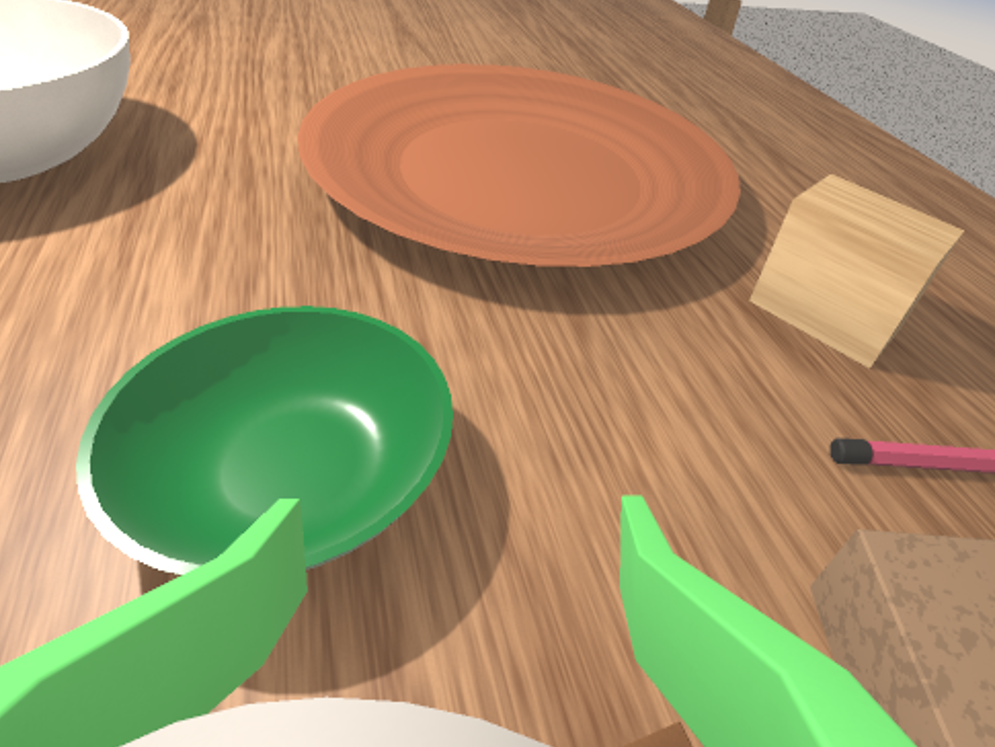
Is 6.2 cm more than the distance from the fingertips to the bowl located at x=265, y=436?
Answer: No.
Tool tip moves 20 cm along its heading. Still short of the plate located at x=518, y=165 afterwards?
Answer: Yes.
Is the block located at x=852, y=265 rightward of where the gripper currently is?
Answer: Yes.
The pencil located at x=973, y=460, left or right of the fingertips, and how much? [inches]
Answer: 7.0 in right.
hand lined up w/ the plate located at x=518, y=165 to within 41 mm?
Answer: No.
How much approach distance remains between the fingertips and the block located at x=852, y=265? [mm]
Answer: 131 mm.
